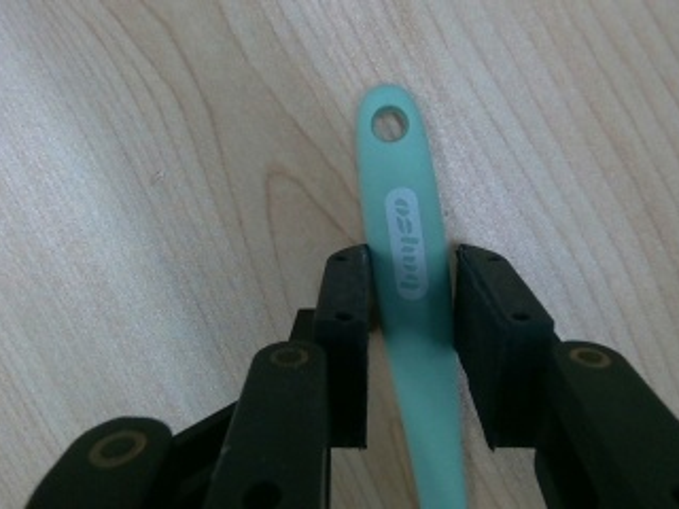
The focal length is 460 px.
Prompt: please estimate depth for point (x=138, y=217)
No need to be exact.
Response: 113 millimeters

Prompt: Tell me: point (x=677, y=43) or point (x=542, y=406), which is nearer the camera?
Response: point (x=542, y=406)

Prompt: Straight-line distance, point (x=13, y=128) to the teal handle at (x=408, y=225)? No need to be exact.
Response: 95 millimeters

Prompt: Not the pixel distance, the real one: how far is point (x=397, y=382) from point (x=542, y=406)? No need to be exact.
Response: 30 millimeters

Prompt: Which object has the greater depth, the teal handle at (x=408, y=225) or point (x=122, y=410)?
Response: point (x=122, y=410)

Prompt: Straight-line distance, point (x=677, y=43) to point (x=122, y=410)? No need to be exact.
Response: 160 millimeters

